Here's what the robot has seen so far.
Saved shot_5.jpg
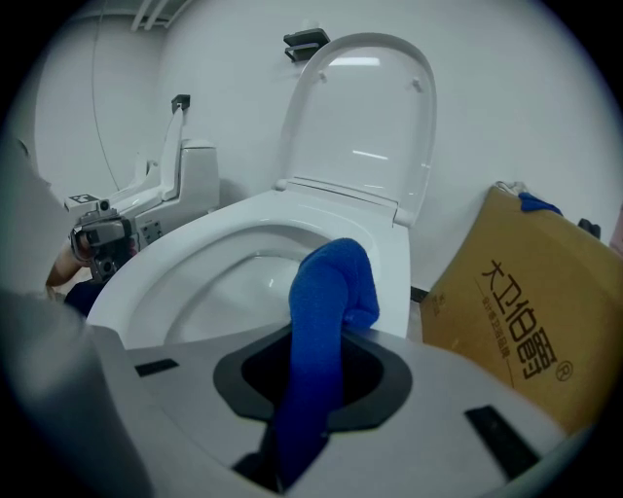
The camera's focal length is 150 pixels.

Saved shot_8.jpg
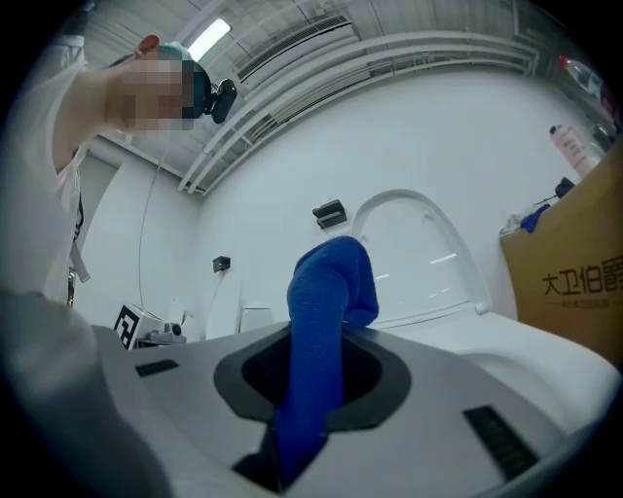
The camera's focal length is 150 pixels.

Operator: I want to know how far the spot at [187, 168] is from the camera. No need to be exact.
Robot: Looks like 1818 millimeters.
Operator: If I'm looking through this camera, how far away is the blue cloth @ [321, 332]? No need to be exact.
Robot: It's 76 millimeters away.
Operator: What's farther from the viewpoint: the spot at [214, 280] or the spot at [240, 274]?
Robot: It would be the spot at [214, 280].
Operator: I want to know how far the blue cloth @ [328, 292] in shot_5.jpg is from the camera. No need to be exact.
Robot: It's roughly 87 millimeters from the lens.
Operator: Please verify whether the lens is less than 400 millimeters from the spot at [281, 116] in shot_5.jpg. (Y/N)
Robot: N
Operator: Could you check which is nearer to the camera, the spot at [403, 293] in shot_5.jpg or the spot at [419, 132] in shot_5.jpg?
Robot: The spot at [403, 293] in shot_5.jpg is in front.
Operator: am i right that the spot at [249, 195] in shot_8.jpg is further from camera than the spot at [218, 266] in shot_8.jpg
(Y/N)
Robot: Y
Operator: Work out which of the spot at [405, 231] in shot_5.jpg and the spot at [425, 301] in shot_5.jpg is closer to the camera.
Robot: The spot at [405, 231] in shot_5.jpg is in front.
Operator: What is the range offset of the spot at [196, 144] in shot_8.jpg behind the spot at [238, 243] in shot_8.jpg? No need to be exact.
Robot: The spot at [196, 144] in shot_8.jpg is farther by 233 millimeters.
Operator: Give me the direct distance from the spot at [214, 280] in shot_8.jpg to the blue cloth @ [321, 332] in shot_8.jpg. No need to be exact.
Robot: My estimate is 1722 millimeters.
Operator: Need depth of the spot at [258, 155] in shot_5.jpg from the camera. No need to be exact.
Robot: I'd estimate 659 millimeters.
